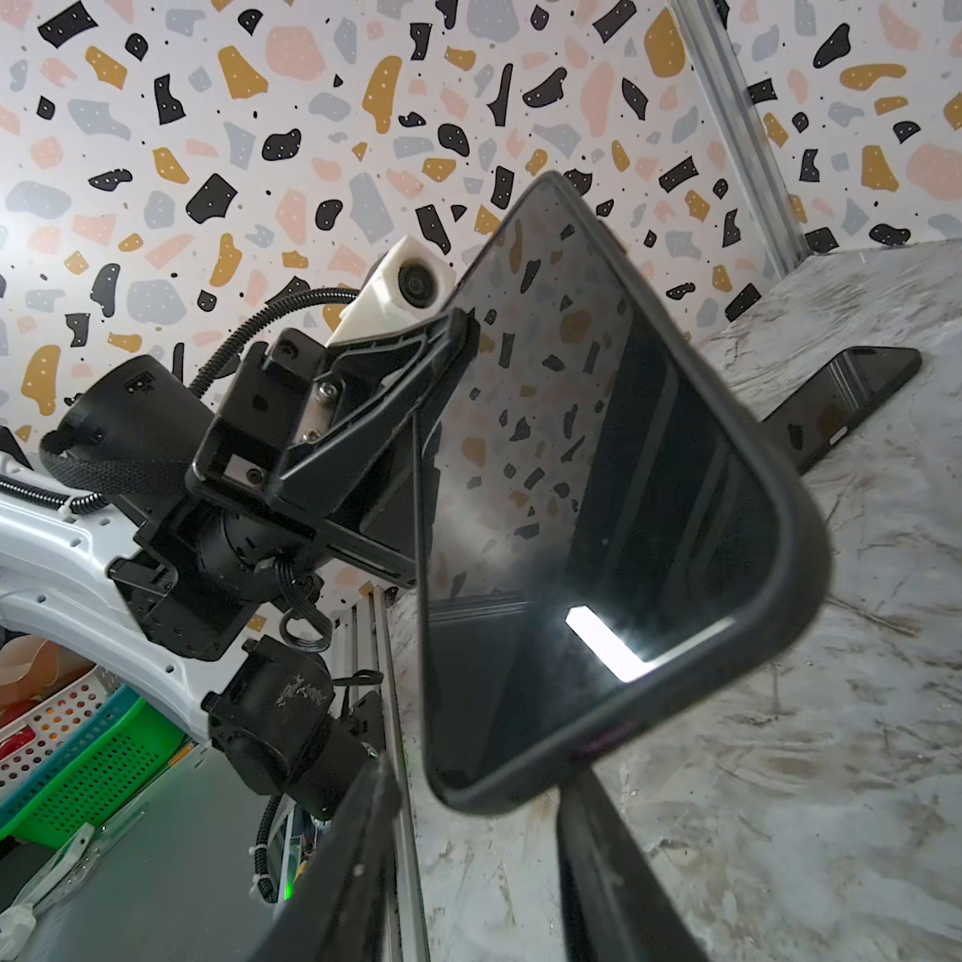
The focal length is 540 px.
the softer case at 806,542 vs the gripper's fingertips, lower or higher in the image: higher
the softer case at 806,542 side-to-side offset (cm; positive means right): 3.7
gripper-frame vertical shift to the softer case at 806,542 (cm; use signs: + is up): 5.5
